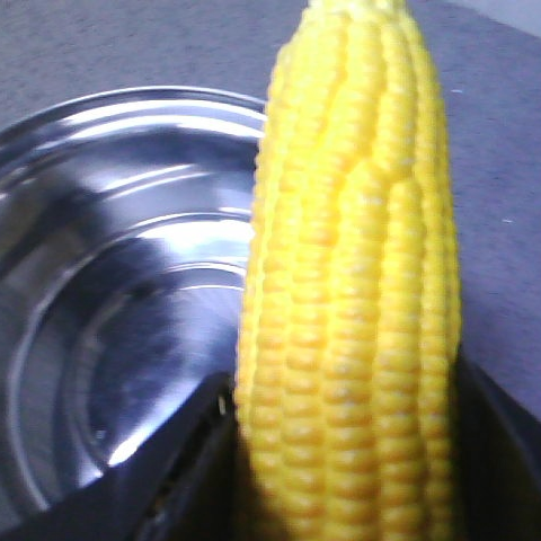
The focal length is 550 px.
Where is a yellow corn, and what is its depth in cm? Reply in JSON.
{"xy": [352, 321], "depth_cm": 8.9}
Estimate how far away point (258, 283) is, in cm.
9.9
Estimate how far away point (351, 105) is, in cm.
10.4
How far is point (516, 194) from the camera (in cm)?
41.0
